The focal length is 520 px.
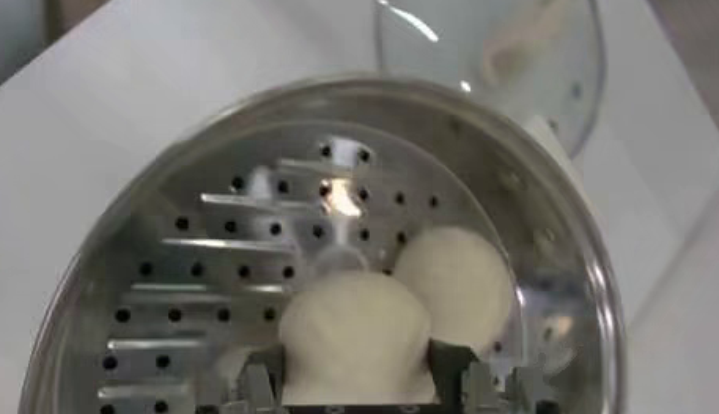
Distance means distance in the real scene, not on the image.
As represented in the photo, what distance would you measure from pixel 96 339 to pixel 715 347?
0.594m

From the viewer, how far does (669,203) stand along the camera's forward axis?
659mm

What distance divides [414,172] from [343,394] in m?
0.147

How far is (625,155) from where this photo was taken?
0.625 m

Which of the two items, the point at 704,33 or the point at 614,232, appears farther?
the point at 704,33

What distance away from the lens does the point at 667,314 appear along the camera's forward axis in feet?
2.011

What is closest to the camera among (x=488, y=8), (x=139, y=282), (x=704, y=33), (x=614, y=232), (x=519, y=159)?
(x=139, y=282)

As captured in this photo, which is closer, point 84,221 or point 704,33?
point 84,221

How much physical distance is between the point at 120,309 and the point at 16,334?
16.6 centimetres

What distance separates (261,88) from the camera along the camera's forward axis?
0.431 meters

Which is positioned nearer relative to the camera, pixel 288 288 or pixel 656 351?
pixel 288 288

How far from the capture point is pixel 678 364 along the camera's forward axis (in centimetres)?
55.8

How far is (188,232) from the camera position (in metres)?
0.258

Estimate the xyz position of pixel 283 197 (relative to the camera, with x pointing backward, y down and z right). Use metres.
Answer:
(-0.282, -0.005, -0.041)

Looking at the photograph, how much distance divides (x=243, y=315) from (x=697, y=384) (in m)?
0.496

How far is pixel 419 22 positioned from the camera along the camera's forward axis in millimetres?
505

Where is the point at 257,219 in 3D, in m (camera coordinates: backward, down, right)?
(-0.275, 0.007, -0.055)

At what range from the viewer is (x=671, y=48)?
2.200 feet

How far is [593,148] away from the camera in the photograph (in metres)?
0.601

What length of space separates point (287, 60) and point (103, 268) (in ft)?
0.878

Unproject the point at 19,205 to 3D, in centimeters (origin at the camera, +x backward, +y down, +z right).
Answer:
(-34.9, -0.1, -23.7)

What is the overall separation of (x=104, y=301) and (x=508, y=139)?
21.1 centimetres

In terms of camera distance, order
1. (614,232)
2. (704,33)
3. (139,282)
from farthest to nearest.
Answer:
(704,33) → (614,232) → (139,282)
